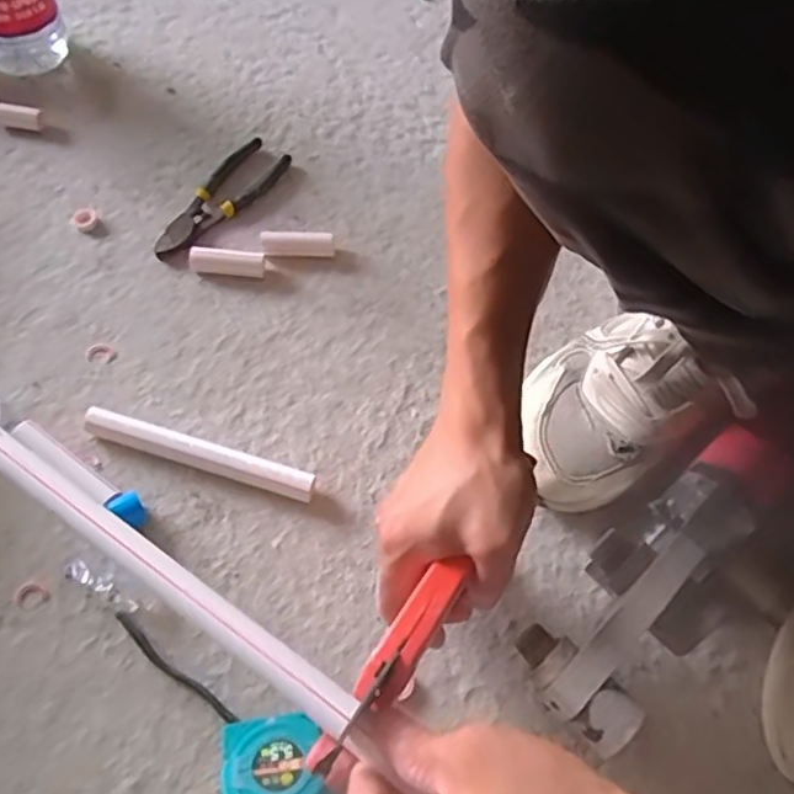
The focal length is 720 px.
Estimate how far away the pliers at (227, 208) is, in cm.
65.3
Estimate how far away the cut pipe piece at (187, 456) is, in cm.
51.2
